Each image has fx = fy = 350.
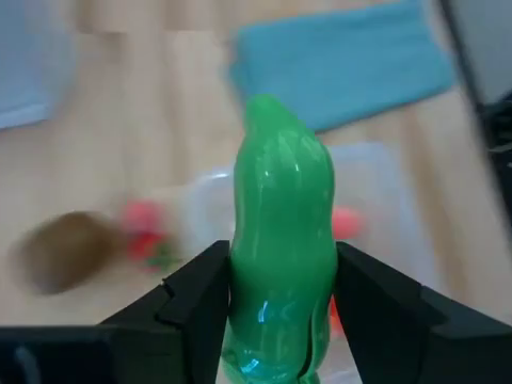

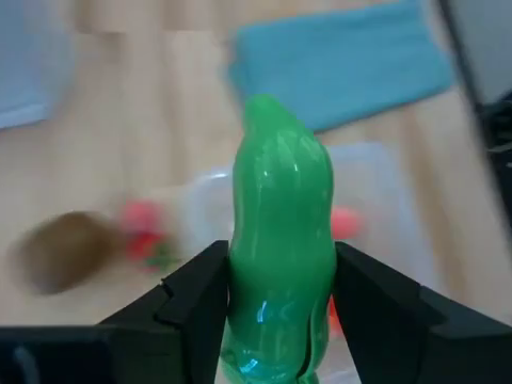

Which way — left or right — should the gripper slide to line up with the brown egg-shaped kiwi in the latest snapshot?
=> Left.
